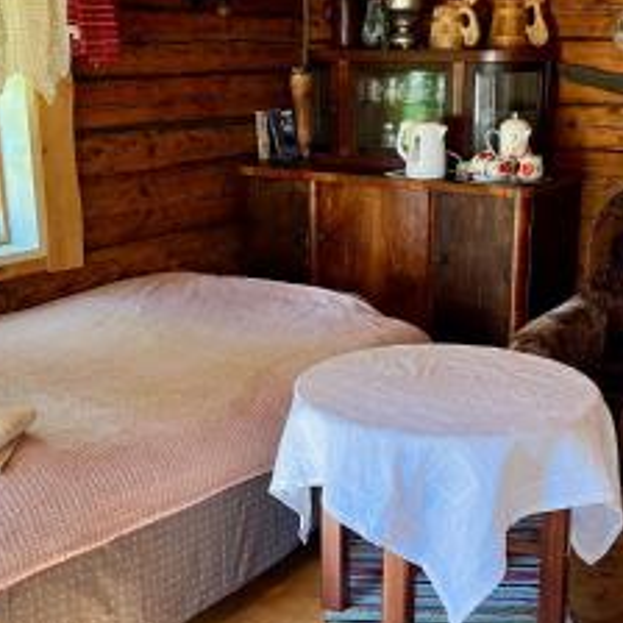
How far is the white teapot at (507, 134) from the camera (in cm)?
390.8
